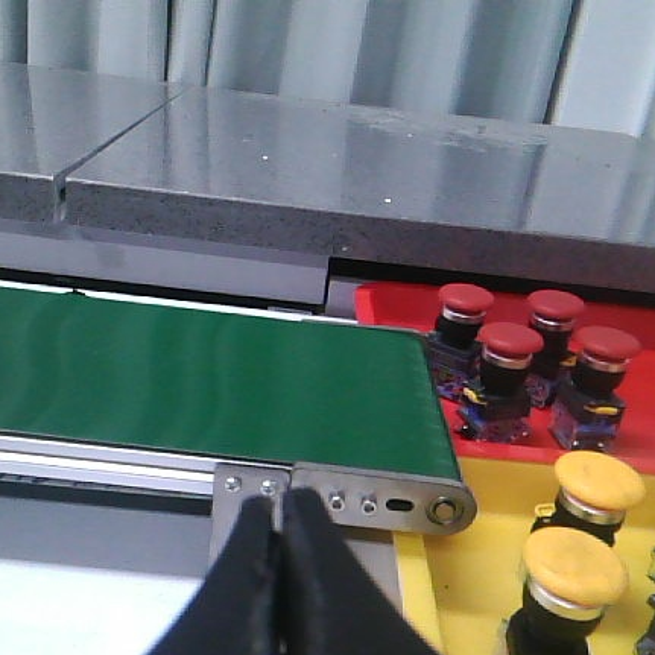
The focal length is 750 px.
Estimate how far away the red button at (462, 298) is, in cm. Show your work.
Real span ≈ 3.5 cm
Edge pixels: (439, 298), (493, 298)
Span in pixels = 493 - 439 = 54 px
Distance from the camera = focal length * real span / span in pixels = 750 * 3.5 / 54 = 48.6 cm
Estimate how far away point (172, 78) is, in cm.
118.8
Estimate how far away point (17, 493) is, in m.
0.40
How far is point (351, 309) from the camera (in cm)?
64.7
